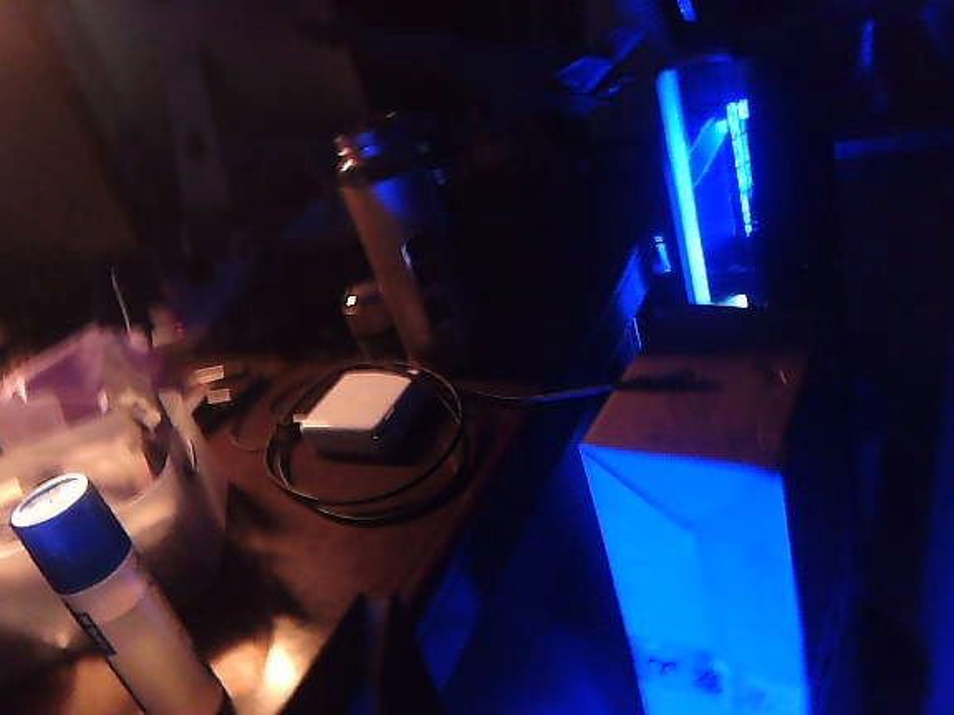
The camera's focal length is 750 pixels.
Laterally, the glue located at (x=113, y=593) lies away from the gripper tips by 15.0 cm left.
For the fingertips to be even with the glue located at (x=113, y=593), the arm must advance 16.7 cm.
